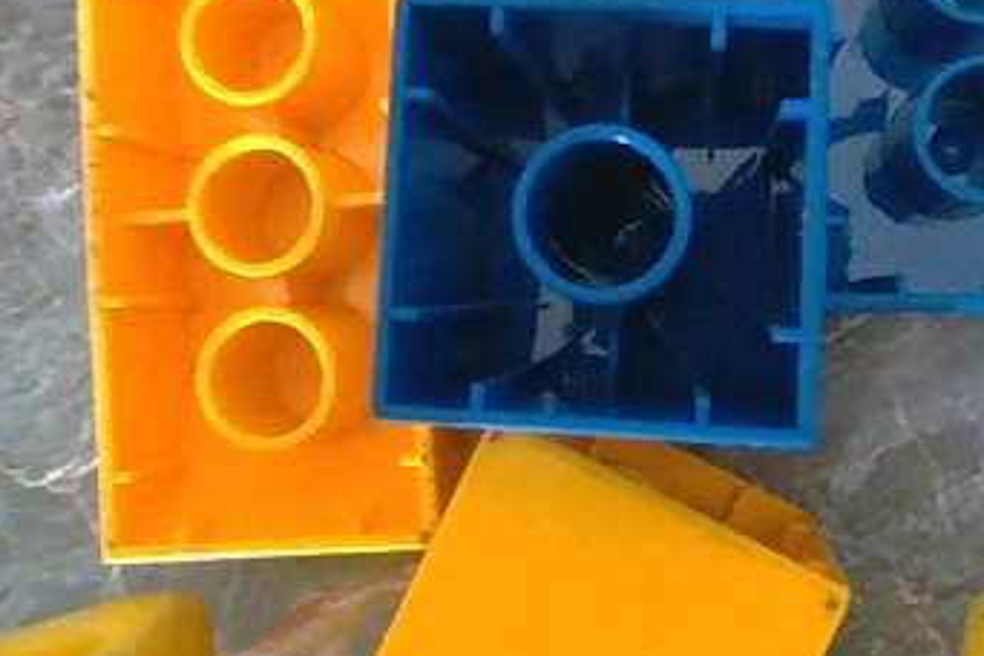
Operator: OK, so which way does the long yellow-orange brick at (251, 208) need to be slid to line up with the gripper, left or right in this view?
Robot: right
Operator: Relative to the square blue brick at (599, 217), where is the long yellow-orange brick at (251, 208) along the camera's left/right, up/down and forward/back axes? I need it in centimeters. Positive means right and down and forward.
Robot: (-3, 0, 0)
